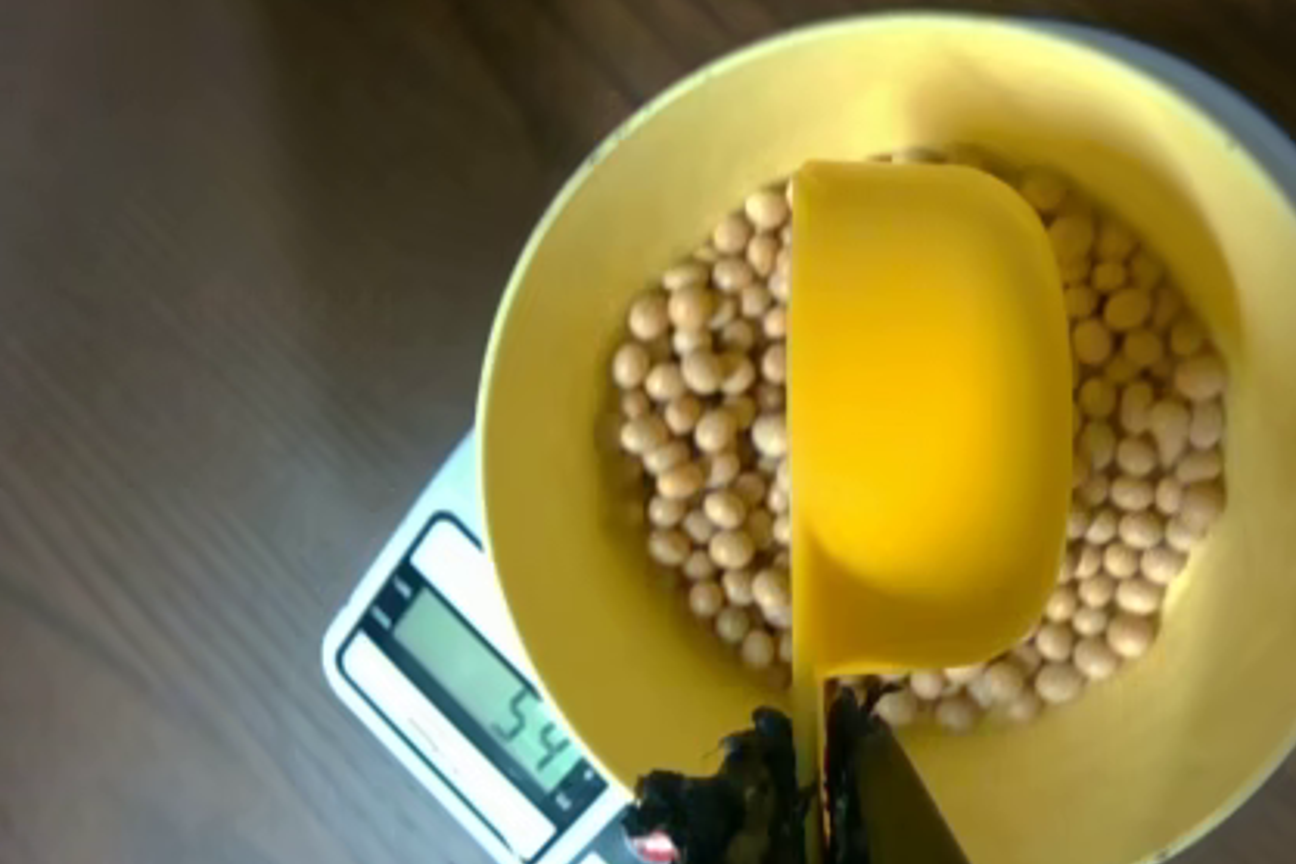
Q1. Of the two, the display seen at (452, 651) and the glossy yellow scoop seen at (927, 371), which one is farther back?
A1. The display sits farther back.

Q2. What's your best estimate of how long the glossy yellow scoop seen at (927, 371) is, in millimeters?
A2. It's about 53 mm long.

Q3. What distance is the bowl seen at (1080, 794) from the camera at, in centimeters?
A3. The depth is 15 cm.

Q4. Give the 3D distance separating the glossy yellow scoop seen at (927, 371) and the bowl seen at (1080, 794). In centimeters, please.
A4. 8 cm

